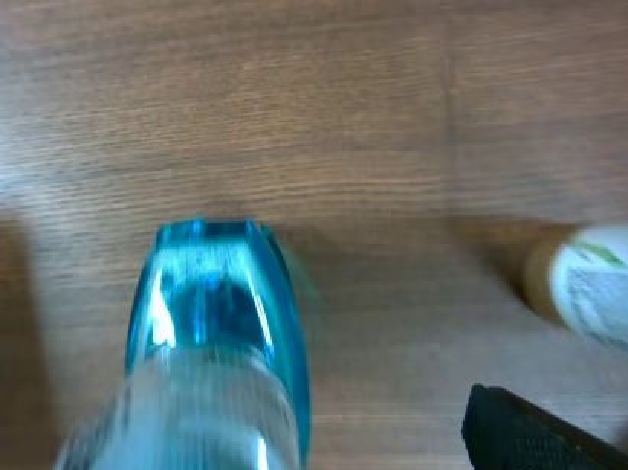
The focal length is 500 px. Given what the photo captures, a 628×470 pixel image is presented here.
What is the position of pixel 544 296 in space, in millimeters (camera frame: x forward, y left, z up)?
(219, -93, -25)

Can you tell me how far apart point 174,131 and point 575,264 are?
0.174m

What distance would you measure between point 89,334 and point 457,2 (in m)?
0.232

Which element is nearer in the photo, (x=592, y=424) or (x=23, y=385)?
(x=23, y=385)

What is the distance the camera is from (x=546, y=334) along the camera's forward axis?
24.0 cm

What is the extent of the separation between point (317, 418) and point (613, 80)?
0.669 ft

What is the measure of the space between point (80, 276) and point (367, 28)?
17.9cm

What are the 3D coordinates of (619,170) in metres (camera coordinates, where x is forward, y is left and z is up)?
(0.242, -0.135, 0.029)

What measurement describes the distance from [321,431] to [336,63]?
170 millimetres

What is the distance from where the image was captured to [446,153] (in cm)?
23.6

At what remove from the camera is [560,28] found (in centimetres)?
24.0

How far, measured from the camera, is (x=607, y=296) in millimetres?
180

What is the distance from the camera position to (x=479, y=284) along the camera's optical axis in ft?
0.780

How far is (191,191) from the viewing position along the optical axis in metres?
0.227

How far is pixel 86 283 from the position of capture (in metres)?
0.223

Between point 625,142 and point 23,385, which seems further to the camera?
point 625,142

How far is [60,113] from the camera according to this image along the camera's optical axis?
22.2 cm

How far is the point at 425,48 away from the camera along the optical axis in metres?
0.236

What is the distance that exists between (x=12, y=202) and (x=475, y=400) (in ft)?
0.715

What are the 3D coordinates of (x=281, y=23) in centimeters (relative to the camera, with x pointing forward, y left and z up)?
(23.1, 1.6, 9.9)
